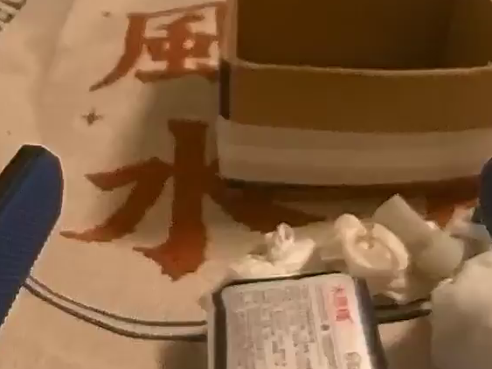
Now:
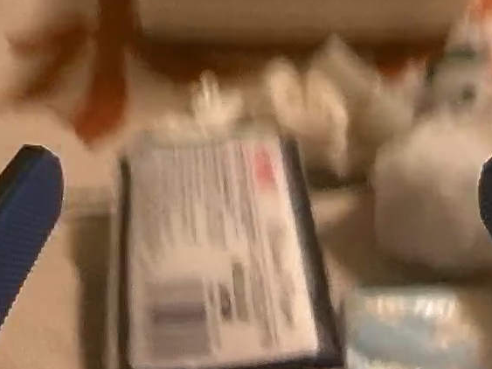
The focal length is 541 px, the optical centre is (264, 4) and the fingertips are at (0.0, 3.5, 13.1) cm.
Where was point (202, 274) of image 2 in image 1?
out of view
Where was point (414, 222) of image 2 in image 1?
[464, 345]
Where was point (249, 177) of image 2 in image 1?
[328, 312]
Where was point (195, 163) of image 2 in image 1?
[281, 300]
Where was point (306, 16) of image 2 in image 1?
[369, 164]
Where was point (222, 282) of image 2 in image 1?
out of view
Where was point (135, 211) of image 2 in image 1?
[230, 342]
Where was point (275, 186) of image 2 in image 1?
[350, 319]
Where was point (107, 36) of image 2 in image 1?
[184, 178]
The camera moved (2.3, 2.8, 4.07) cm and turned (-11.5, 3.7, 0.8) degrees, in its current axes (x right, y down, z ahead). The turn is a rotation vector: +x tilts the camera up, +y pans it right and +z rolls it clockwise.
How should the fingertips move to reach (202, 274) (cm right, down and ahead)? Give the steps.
In image 1: out of view, so can't triangulate
Depth ≈ 17.0 cm
Right of the camera ≈ -2.2 cm
Down from the camera ≈ 9.3 cm
Offset = (right, down, depth) - fingertips = (-2.2, 9.3, 17.0) - (0.0, 3.5, 13.1) = (-2.2, 5.8, 3.9) cm
Between the fingers? no
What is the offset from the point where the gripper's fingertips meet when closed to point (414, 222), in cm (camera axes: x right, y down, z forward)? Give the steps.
In image 1: (464, 345)
Lens distortion: too large to triangulate
Depth ≈ 20.7 cm
Right of the camera ≈ 6.3 cm
Down from the camera ≈ 9.1 cm
Offset = (right, down, depth) - fingertips = (6.3, 9.1, 20.7) - (0.0, 3.5, 13.1) = (6.3, 5.6, 7.6) cm
Between the fingers? no
